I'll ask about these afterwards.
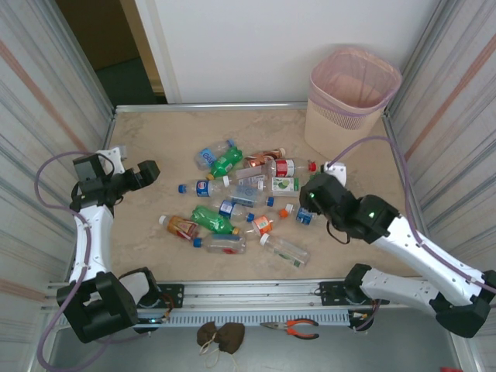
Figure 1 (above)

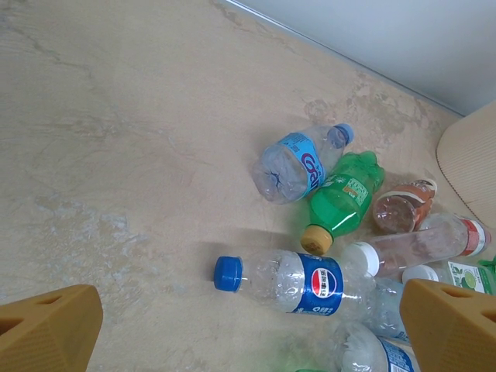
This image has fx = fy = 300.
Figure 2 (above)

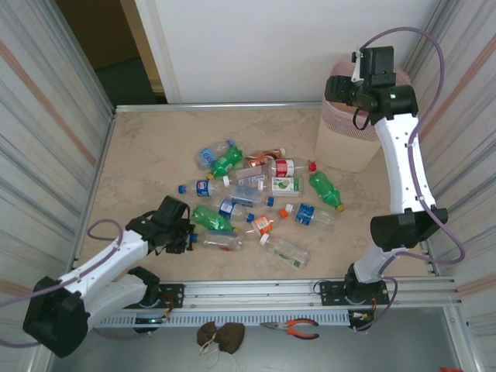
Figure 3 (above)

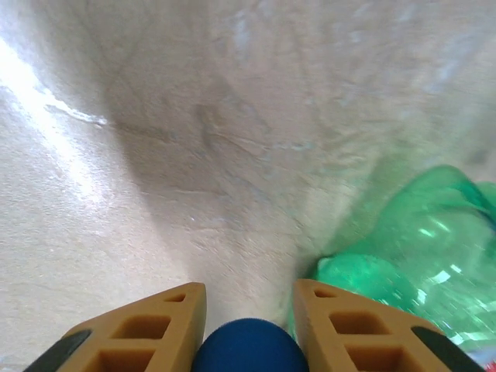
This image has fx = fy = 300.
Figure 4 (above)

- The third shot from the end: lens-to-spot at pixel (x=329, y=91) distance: 49.4 cm.
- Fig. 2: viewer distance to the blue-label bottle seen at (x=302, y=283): 26.7 cm.
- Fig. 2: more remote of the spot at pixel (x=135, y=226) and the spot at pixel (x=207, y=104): The spot at pixel (x=207, y=104).
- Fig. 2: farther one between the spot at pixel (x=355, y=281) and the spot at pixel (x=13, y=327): The spot at pixel (x=355, y=281).
